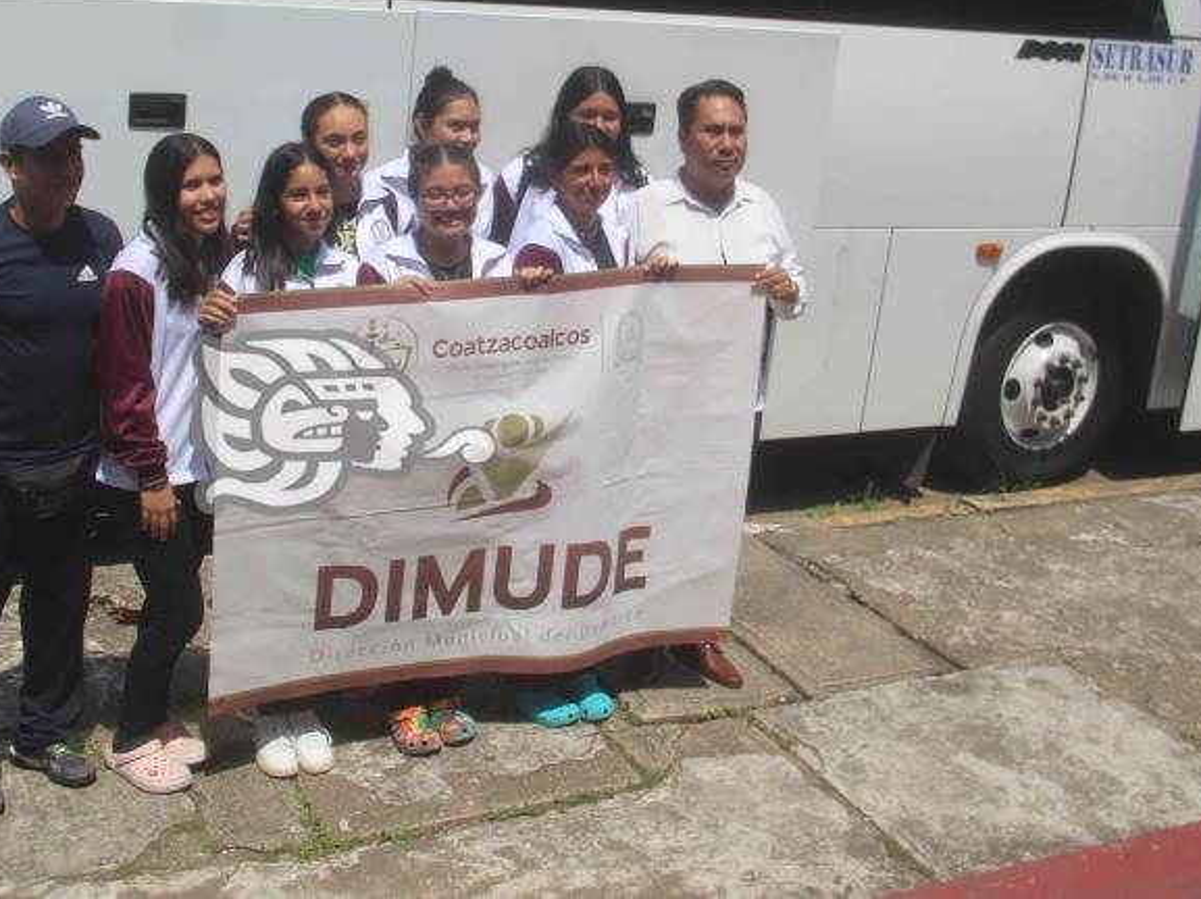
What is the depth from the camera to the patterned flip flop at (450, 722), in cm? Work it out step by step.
Edges: (440, 700), (467, 744)
Real size across the view: about 14.4 cm
Size in pixels = sqrt((467 - 440)^2 + (744 - 700)^2) = 52 px
Focal length: about 1590 px
Distance from the camera = focal length * real size / size in pixels = 1590 * 14.4 / 52 = 440.3 cm
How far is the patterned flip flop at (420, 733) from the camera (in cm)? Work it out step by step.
Edges: (405, 707), (425, 756)
Real size across the view: about 14.7 cm
Size in pixels = sqrt((425 - 405)^2 + (756 - 707)^2) = 53 px
Distance from the camera = focal length * real size / size in pixels = 1590 * 14.7 / 53 = 441.0 cm
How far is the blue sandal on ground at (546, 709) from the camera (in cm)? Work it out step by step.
Edges: (519, 707), (579, 707)
Real size across the view: about 17.4 cm
Size in pixels = 579 - 519 = 60 px
Distance from the camera = focal length * real size / size in pixels = 1590 * 17.4 / 60 = 461.1 cm
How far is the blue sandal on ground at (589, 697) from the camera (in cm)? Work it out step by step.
Edges: (578, 673), (604, 722)
Real size across the view: about 16.1 cm
Size in pixels = sqrt((604 - 578)^2 + (722 - 673)^2) = 55 px
Distance from the camera = focal length * real size / size in pixels = 1590 * 16.1 / 55 = 465.4 cm
